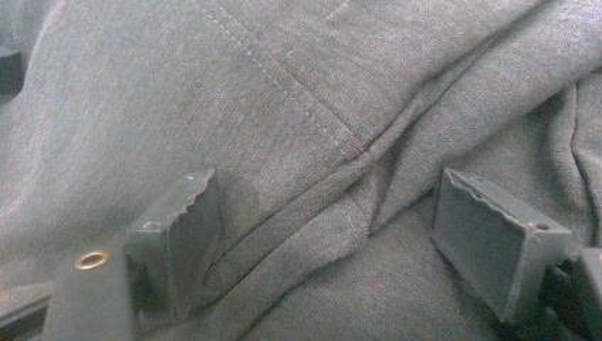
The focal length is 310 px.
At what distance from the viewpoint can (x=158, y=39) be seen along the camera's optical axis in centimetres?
10.9

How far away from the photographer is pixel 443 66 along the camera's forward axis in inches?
3.46

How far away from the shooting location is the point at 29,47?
0.428 ft

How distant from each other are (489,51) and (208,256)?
0.101 m

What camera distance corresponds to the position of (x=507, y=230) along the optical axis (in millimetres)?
68

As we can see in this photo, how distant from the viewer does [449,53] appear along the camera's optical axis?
8.7 cm

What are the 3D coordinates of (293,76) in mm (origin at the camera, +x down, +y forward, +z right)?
(-29, 95, -2)

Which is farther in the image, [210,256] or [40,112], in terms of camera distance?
[40,112]

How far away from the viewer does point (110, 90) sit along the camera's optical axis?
112 mm

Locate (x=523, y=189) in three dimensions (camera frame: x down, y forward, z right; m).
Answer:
(0.006, 0.093, 0.068)

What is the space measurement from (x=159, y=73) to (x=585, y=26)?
0.132m

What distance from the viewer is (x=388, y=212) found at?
3.57 inches

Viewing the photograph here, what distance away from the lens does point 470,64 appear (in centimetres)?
9.1

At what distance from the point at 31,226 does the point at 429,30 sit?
145 mm

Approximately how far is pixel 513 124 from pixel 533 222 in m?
0.044

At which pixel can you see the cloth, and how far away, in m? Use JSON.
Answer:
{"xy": [305, 212], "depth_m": 0.089}
